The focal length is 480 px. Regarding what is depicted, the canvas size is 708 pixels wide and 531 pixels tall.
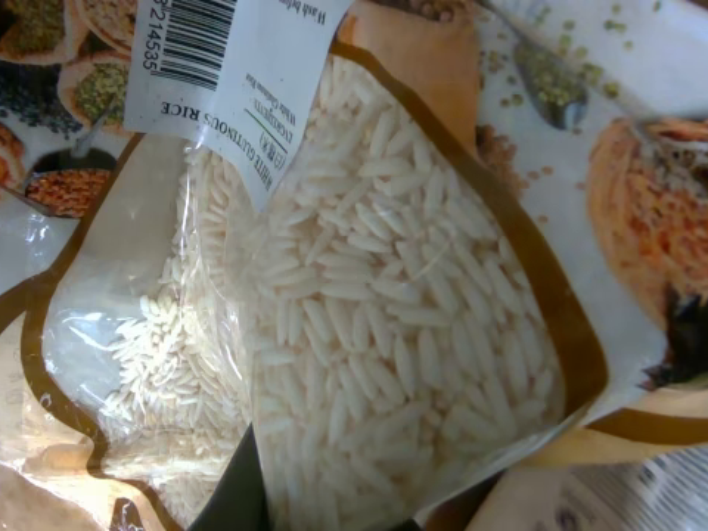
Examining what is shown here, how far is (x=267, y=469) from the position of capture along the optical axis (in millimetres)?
69

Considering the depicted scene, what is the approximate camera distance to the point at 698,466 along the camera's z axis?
0.124 m

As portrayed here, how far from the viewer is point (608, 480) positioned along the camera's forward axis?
0.456ft

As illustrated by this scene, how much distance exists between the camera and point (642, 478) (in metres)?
0.132
